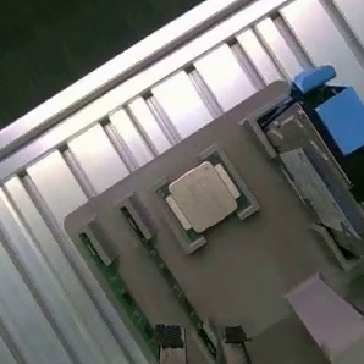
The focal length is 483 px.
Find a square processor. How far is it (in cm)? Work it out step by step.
Pixel: (203, 198)
Opposite edges: (175, 214), (230, 180)
Size in the image = √((230 - 175)² + (214 - 180)²) = 65 px
Real size ≈ 4.8 cm
Distance from the camera = focal length × real size / size in the image = 483 × 4.8 / 65 = 35.7 cm
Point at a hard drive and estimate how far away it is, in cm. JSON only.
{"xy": [361, 185], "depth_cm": 22.2}
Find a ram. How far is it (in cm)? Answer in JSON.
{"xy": [115, 284], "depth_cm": 35.7}
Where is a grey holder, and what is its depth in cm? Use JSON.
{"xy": [270, 260], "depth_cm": 36.8}
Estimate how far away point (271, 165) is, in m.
0.369
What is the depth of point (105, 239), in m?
0.370
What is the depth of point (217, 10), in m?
0.382
